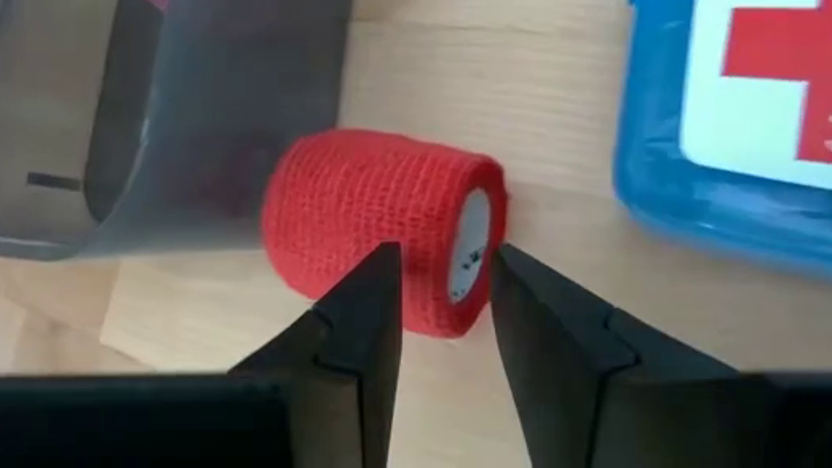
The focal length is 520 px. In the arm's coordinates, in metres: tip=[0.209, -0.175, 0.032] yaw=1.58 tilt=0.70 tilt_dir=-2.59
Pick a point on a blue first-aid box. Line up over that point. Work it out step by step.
Blue first-aid box: pixel (764, 83)
Where the gripper would land: (458, 267)
Error right in the image ≈ 0.060 m
Error up in the image ≈ 0.033 m
Image right, in the arm's axes = (cos(yaw), sin(yaw)) = (cos(1.58), sin(1.58)) = (-0.009, 1.000)
Image up, in the arm's axes = (-sin(yaw), cos(yaw)) = (-1.000, -0.009)
Move = error right × image right + error up × image up = 0.060 × (-0.009, 1.000) + 0.033 × (-1.000, -0.009) = (-0.034, 0.060) m
Target = tip + move = (0.209, -0.175) + (-0.034, 0.060) = (0.175, -0.115) m
Distance to move = √((-0.034)² + 0.060²) = 0.069 m
Lined up already (within 0.02 m)? 0.069 ≥ 0.02, so no
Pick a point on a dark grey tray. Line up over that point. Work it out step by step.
Dark grey tray: pixel (238, 69)
Where the gripper would land: (458, 267)
Error right in the image ≈ -0.060 m
Error up in the image ≈ 0.055 m
Image right, in the arm's axes = (cos(yaw), sin(yaw)) = (cos(1.58), sin(1.58)) = (-0.009, 1.000)
Image up, in the arm's axes = (-sin(yaw), cos(yaw)) = (-1.000, -0.009)
Move = error right × image right + error up × image up = -0.060 × (-0.009, 1.000) + 0.055 × (-1.000, -0.009) = (-0.054, -0.060) m
Target = tip + move = (0.209, -0.175) + (-0.054, -0.060) = (0.155, -0.235) m
Distance to move = √((-0.054)² + (-0.060)²) = 0.081 m
Lined up already (within 0.02 m)? 0.081 ≥ 0.02, so no
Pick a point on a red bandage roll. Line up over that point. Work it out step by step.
Red bandage roll: pixel (382, 227)
Where the gripper would land: (458, 267)
Error right in the image ≈ -0.017 m
Error up in the image ≈ 0.009 m
Image right, in the arm's axes = (cos(yaw), sin(yaw)) = (cos(1.58), sin(1.58)) = (-0.009, 1.000)
Image up, in the arm's axes = (-sin(yaw), cos(yaw)) = (-1.000, -0.009)
Move = error right × image right + error up × image up = -0.017 × (-0.009, 1.000) + 0.009 × (-1.000, -0.009) = (-0.009, -0.017) m
Target = tip + move = (0.209, -0.175) + (-0.009, -0.017) = (0.200, -0.192) m
Distance to move = √((-0.009)² + (-0.017)²) = 0.019 m
Lined up already (within 0.02 m)? 0.019 < 0.02, so yes
